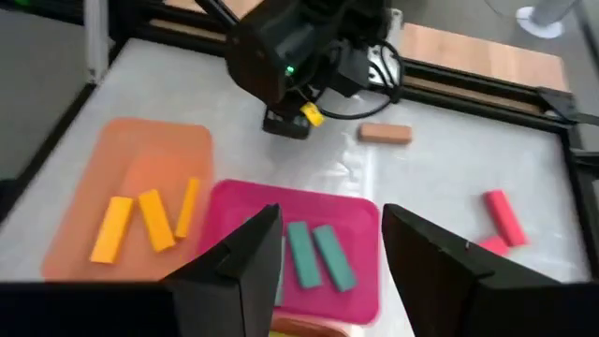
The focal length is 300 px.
Relative to the gripper's fingertips, the yellow block at (x=105, y=252) is positioned 22.9 centimeters to the left, 15.1 centimeters down and 18.7 centimeters forward.
The gap from the gripper tips to the teal block at (x=328, y=242) is around 26.9 centimeters.
